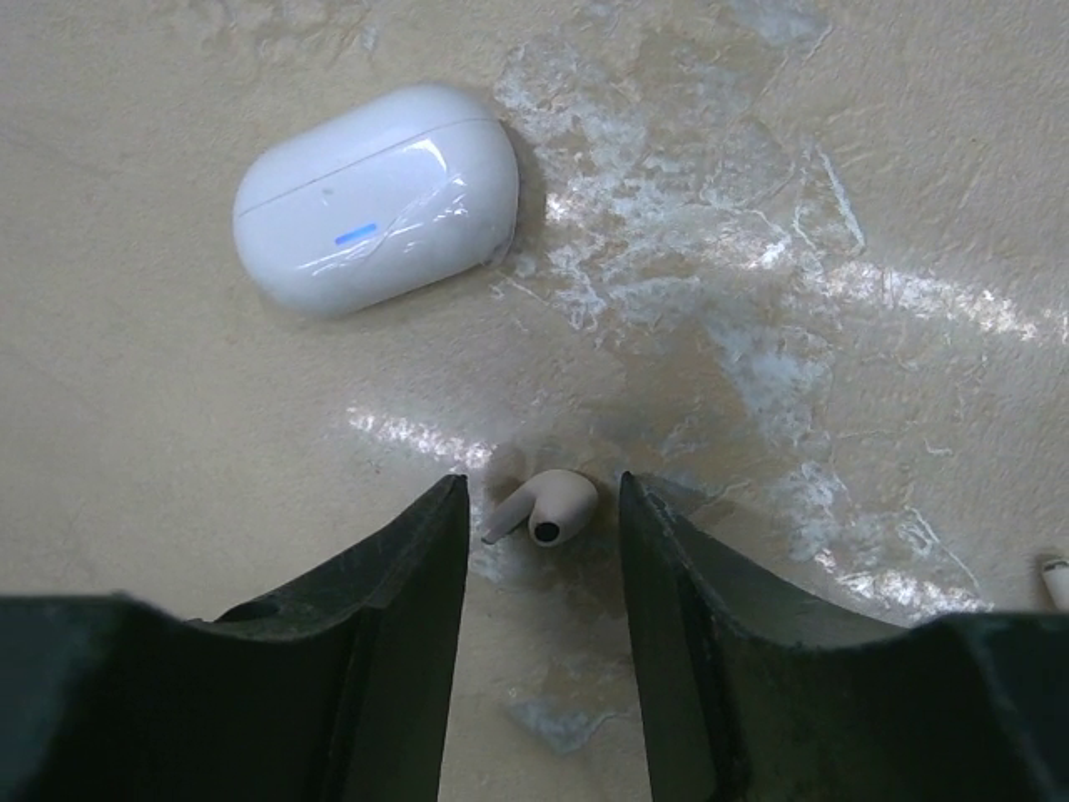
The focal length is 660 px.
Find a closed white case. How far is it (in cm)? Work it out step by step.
Position in the image: (369, 201)
Opposite edges: (239, 258), (512, 148)
Apparent span = √((512 - 239)² + (258 - 148)²) = 294 px
Actual span ≈ 6.5 cm
Depth = focal length × actual span / apparent span = 660 × 6.5 / 294 = 14.6 cm
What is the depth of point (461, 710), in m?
0.172
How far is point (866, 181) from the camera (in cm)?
13.2
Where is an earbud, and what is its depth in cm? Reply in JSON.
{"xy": [548, 507], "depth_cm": 14.4}
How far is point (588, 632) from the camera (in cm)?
16.0
